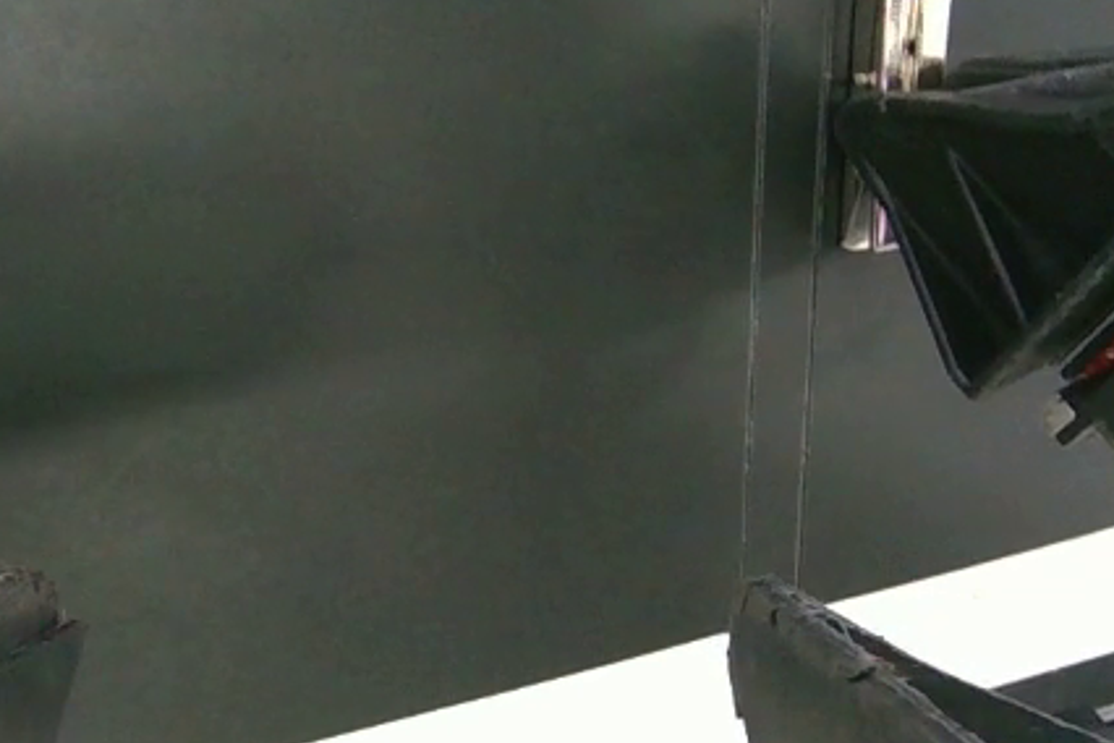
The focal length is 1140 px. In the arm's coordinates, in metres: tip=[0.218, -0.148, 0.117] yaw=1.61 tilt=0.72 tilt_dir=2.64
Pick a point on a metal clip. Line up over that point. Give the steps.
Metal clip: pixel (879, 48)
Where the gripper would land: (206, 416)
Error right in the picture ≈ 0.172 m
Error up in the picture ≈ 0.079 m
Picture right, in the arm's axes = (cos(yaw), sin(yaw)) = (cos(1.61), sin(1.61)) = (-0.039, 0.999)
Picture up, in the arm's axes = (-sin(yaw), cos(yaw)) = (-0.999, -0.039)
Move = error right × picture right + error up × picture up = 0.172 × (-0.039, 0.999) + 0.079 × (-0.999, -0.039) = (-0.086, 0.169) m
Goal = tip + move = (0.218, -0.148) + (-0.086, 0.169) = (0.132, 0.021) m
Length of the move = √((-0.086)² + 0.169²) = 0.190 m
Lined up already (within 0.02 m)? 0.190 ≥ 0.02, so no
